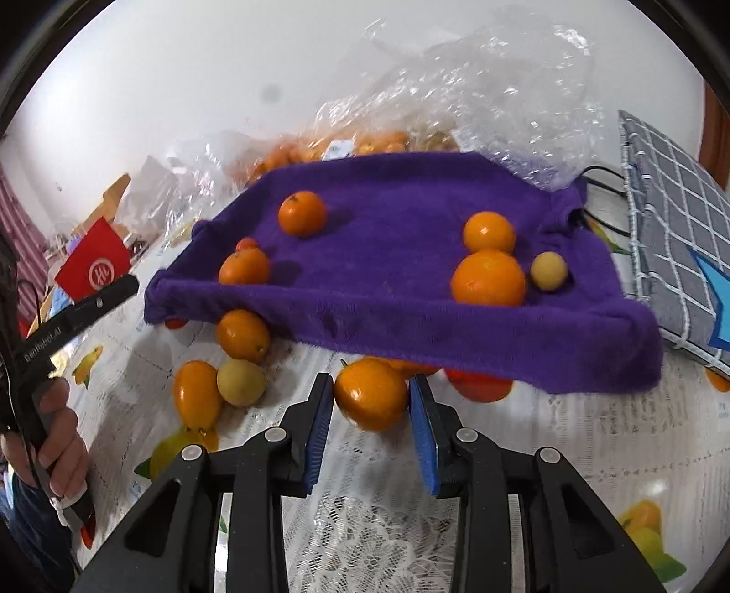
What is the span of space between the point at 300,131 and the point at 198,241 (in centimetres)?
33.1

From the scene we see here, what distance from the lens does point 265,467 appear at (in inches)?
2.41

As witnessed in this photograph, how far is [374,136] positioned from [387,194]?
13.4cm

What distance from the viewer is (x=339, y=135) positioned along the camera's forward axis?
357mm

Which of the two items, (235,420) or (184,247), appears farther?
(184,247)

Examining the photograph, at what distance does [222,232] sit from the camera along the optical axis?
25.2 centimetres

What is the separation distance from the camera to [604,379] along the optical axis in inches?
3.85

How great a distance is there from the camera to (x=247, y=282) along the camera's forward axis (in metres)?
0.181

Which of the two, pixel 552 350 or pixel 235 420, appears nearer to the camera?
pixel 552 350

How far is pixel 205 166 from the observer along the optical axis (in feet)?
1.033

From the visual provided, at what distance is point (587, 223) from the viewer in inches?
5.62

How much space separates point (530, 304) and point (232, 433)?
0.611 ft

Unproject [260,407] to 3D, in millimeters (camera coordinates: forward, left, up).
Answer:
(144, 62, -55)

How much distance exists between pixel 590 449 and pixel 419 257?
15.9 cm

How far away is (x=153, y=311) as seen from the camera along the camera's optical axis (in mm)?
206

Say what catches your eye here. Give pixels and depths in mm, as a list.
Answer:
- mandarin (372, 393): 105 mm

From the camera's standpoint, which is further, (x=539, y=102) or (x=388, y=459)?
(x=539, y=102)

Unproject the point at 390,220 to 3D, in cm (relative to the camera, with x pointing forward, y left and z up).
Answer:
(23.0, -1.7, 7.6)
